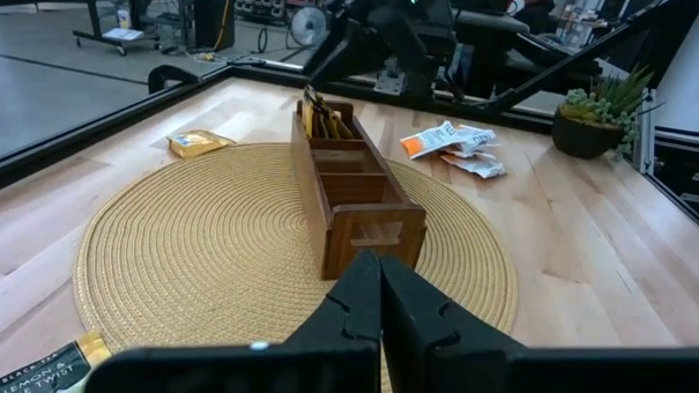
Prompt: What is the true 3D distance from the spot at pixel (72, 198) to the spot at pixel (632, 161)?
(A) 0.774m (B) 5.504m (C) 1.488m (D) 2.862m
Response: (A)

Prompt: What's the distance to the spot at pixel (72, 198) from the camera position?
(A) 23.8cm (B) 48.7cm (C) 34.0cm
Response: (C)

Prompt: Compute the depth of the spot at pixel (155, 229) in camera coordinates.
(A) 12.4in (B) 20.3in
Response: (A)

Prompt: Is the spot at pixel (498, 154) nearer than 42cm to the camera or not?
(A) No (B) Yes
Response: (A)

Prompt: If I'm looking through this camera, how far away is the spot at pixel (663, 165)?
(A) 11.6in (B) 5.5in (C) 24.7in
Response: (C)

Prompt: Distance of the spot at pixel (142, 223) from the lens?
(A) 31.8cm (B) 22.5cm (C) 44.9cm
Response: (A)

